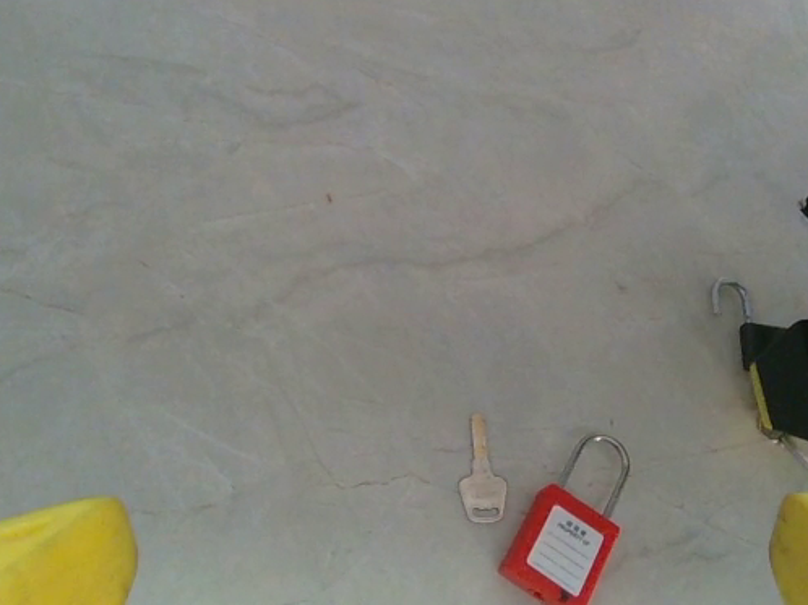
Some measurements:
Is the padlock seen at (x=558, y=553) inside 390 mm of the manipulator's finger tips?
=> Yes
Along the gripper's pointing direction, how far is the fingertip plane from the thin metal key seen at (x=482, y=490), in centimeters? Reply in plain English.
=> Projected onto the approach axis, the distance from the fingertips to the thin metal key seen at (x=482, y=490) comes to 16.8 cm.
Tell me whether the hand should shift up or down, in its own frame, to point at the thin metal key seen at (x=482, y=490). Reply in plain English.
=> For pointing at the thin metal key seen at (x=482, y=490), the required vertical shift in the gripper's own frame is down.
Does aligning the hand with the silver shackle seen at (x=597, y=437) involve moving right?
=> Yes
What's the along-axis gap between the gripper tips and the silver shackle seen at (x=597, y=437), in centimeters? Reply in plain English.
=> The axial distance from the jaws to the silver shackle seen at (x=597, y=437) is 19.6 cm.
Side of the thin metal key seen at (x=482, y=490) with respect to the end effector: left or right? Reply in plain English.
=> Relative to the gripper, the thin metal key seen at (x=482, y=490) is on the right.
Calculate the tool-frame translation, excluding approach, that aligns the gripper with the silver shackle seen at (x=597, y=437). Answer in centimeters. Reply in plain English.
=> The sideways and vertical offset from the gripper's axis to the silver shackle seen at (x=597, y=437) is 7.8 cm right and 14.2 cm down.
